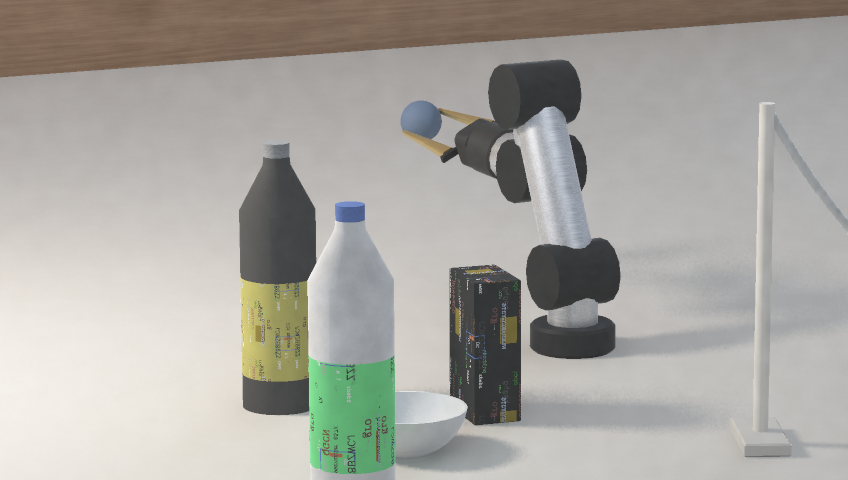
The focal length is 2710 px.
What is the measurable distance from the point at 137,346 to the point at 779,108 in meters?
2.136

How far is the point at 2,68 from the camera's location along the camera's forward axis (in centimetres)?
571.1

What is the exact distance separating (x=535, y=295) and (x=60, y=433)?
665 millimetres

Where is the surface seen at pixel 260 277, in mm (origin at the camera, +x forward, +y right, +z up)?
(3094, -187, -43)

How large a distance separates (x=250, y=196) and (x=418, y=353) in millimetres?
406

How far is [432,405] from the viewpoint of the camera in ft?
9.932

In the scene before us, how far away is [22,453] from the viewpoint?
9.767 feet

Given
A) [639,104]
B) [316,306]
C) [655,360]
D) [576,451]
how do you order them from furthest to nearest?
1. [639,104]
2. [655,360]
3. [576,451]
4. [316,306]

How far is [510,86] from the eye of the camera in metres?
3.400

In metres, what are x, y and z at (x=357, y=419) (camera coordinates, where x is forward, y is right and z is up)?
(2.746, -0.067, -0.182)

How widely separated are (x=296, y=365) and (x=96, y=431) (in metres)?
0.241

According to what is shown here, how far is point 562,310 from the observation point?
338.0 centimetres

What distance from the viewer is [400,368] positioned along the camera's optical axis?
10.921 ft

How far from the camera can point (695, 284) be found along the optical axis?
3771 millimetres

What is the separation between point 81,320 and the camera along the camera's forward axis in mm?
3582

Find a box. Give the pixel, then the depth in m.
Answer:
(485,343), 3.060 m

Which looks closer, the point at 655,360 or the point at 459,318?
the point at 459,318

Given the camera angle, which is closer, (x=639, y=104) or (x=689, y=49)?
(x=639, y=104)
